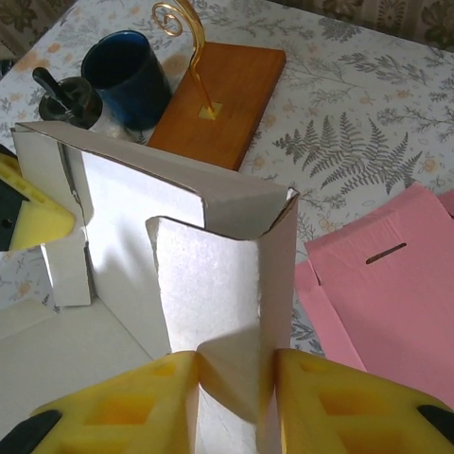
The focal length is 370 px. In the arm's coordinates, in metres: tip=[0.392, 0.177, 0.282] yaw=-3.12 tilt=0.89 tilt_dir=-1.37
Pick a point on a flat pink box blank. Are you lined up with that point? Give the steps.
Flat pink box blank: pixel (420, 312)
Where the gripper would land, going straight down: (237, 367)
Gap right in the image: about 0.107 m
Gap up in the image: about 0.054 m
Image right, in the arm's axes = (cos(yaw), sin(yaw)) = (cos(-3.12), sin(-3.12)) = (-1.000, -0.022)
Image up, in the arm's axes = (-sin(yaw), cos(yaw)) = (0.022, -1.000)
Move = gap right * image right + gap up * image up = 0.107 * (-1.000, -0.022) + 0.054 * (0.022, -1.000) = (-0.106, -0.056) m
New position = tip + move = (0.392, 0.177) + (-0.106, -0.056) = (0.286, 0.121) m
Length of the move = sqrt((-0.106)^2 + (-0.056)^2) = 0.120 m
Lined up (within 0.02 m)? 0.120 >= 0.02, so no
